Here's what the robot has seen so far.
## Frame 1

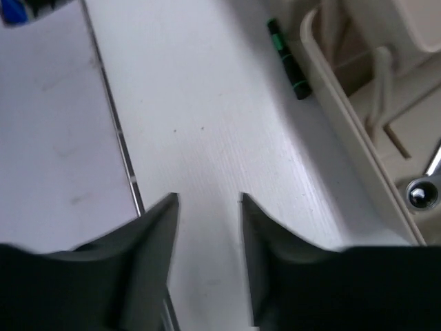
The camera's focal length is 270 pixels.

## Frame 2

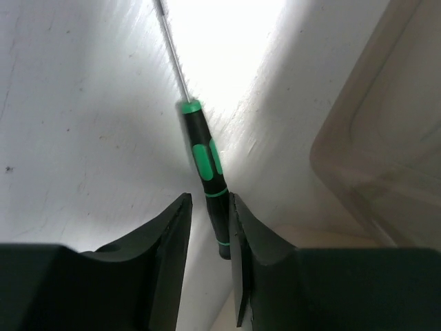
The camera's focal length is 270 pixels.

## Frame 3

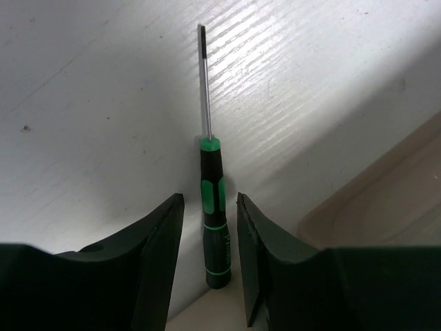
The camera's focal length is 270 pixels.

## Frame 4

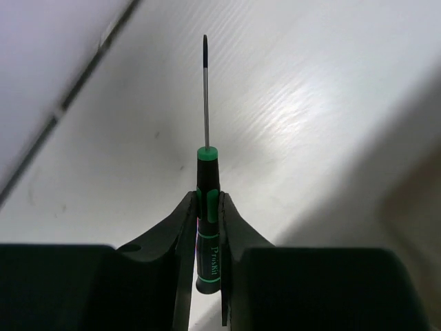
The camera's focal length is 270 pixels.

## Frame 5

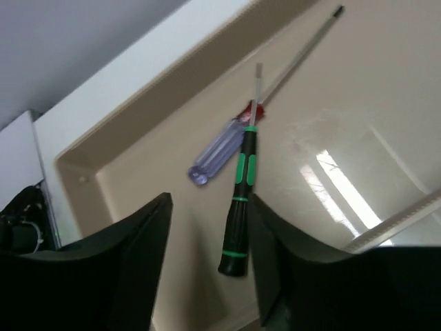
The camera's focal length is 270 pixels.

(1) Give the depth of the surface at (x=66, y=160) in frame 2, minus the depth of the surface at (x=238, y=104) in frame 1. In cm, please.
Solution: -18.6 cm
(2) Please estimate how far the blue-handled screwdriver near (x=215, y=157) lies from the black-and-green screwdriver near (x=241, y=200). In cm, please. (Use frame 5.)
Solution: 3.6 cm
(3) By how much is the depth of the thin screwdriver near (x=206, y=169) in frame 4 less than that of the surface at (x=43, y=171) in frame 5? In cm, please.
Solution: 41.6 cm
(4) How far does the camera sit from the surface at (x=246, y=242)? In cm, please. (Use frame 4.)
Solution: 8.2 cm
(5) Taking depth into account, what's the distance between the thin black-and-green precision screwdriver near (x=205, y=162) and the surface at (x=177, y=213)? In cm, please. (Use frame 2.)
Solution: 3.6 cm
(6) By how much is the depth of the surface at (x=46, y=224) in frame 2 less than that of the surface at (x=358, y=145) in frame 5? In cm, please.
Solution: 2.7 cm
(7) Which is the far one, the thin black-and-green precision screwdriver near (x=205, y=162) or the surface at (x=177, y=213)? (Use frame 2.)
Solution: the thin black-and-green precision screwdriver near (x=205, y=162)
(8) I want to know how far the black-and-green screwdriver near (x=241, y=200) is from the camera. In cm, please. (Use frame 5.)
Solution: 17.5 cm
